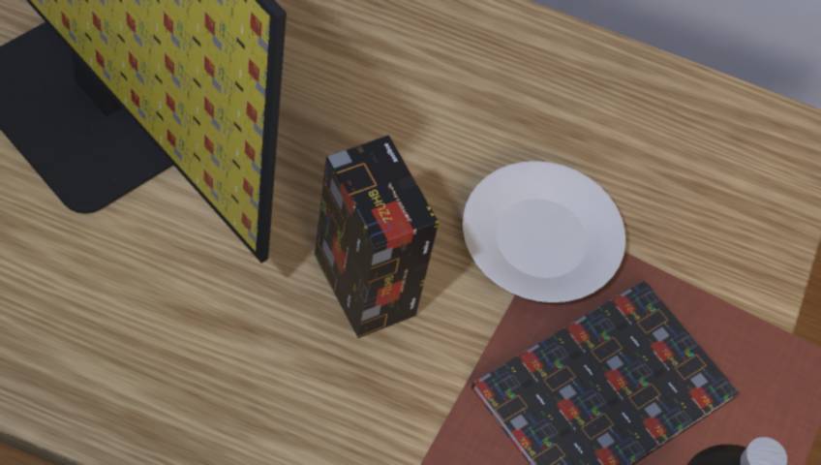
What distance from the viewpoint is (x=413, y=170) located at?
5.322 feet

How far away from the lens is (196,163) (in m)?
1.441

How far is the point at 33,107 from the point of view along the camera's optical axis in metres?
1.598

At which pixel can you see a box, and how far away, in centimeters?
[374,235], 137.1 centimeters

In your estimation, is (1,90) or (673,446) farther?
(1,90)

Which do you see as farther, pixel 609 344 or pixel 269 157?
pixel 609 344

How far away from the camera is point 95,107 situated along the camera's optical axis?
1.607 m

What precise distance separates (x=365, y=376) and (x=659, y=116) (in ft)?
1.473

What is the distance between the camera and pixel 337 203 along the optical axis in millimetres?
1427

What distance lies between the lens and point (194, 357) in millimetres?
1485

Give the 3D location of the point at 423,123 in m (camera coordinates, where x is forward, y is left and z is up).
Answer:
(1.654, -0.014, 0.113)

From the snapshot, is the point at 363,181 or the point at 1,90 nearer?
the point at 363,181

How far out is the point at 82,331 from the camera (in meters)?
1.486

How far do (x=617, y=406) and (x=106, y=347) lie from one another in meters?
0.482

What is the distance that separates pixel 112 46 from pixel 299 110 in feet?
0.839

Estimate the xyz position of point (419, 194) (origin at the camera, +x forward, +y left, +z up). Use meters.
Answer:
(1.399, -0.008, 0.034)

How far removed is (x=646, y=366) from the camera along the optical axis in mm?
1519

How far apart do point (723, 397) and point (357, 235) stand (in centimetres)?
39.2
